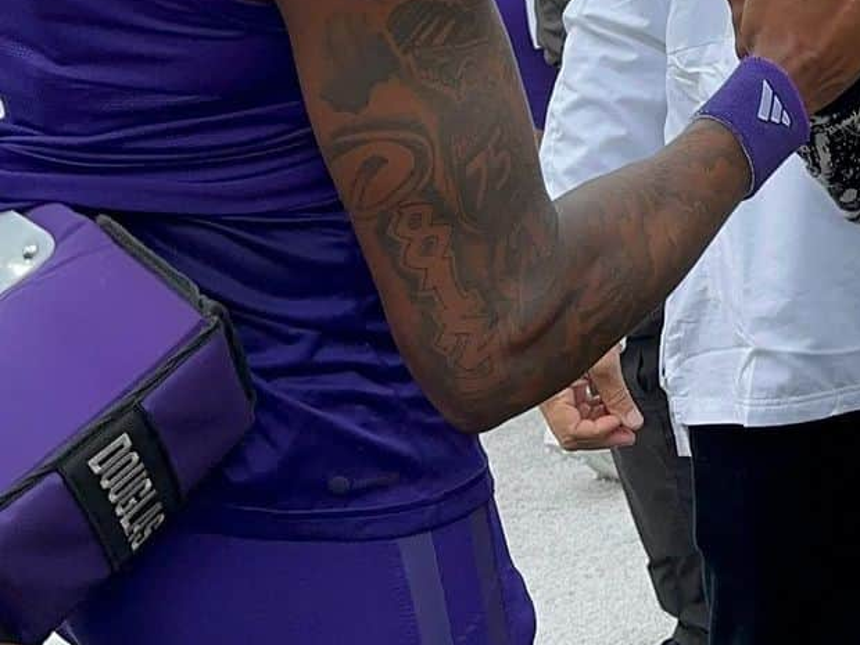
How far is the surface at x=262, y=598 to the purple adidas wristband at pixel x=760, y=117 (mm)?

About 379 millimeters, straight-line.

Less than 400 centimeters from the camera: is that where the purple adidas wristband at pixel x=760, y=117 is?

yes

